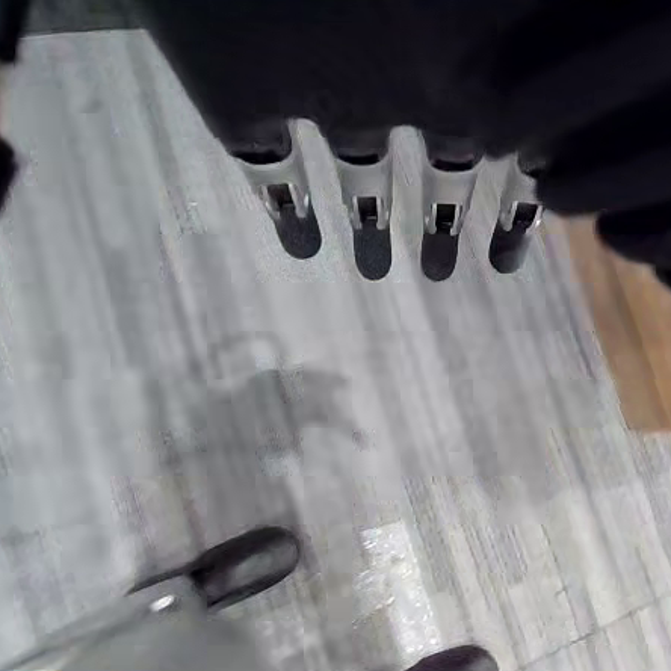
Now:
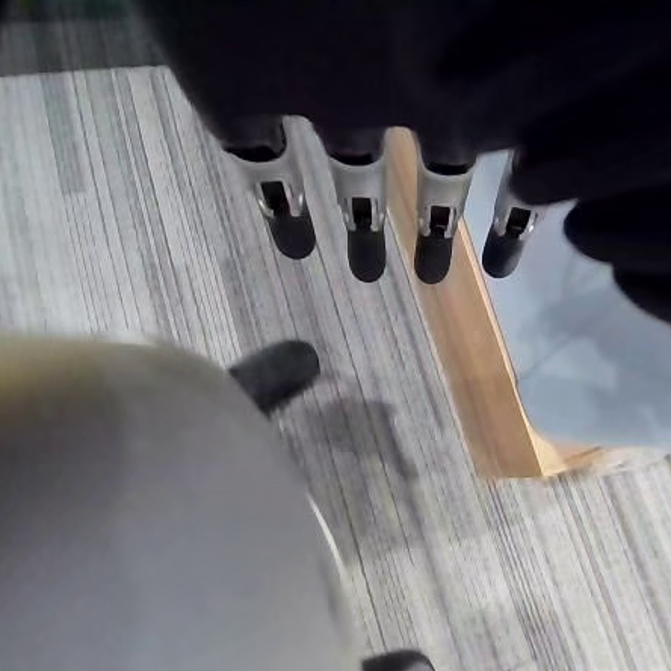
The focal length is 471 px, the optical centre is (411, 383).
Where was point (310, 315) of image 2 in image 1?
[486, 287]
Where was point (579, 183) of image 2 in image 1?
on the gripper
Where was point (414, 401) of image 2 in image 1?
[574, 366]
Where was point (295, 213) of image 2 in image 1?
on the gripper
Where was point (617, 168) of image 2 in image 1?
on the gripper
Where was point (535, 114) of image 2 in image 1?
on the gripper
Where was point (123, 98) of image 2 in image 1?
hidden
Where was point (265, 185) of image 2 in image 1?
on the gripper
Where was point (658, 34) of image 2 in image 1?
on the gripper
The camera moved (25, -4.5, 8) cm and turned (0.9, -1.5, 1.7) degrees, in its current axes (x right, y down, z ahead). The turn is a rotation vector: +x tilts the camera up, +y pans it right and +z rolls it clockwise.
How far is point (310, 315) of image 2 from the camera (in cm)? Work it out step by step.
Same point in image 1: (486, 287)
Lens distortion: small
Without the rotation = (486, 287) rotated by (-0.9, 1.5, -1.7) degrees = (496, 292)
Parallax in x = 496 - 310 = 186 px
Pixels from centre = 496 - 411 = 85 px
Depth = (focal length * move right - pixels from centre * move ahead) / parallax = (471 * 25 - 85 * 8) / 186 = (11775 - 680) / 186 = 11095 / 186 = 59.7 cm
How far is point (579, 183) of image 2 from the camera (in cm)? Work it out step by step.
Same point in image 1: it moves with the camera, so can't triangulate
Depth by eye ~ 6.6 cm
